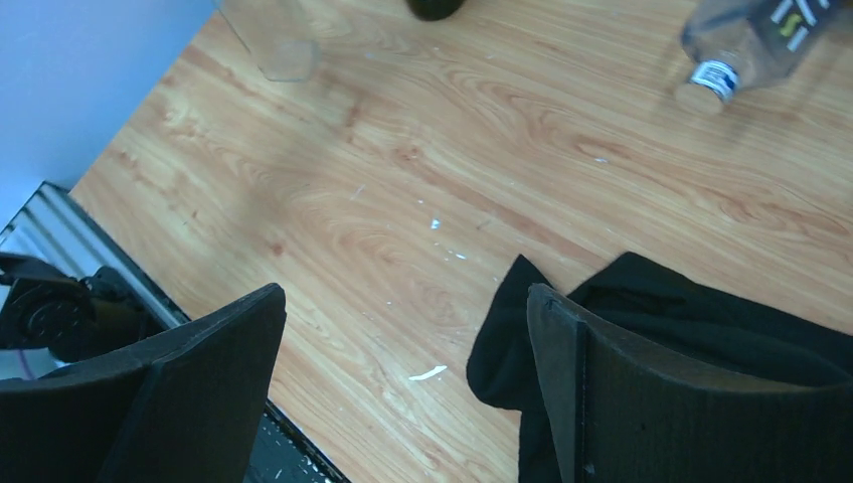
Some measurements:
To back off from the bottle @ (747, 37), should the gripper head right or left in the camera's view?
left

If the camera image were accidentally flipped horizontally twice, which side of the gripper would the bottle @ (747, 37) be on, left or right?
right

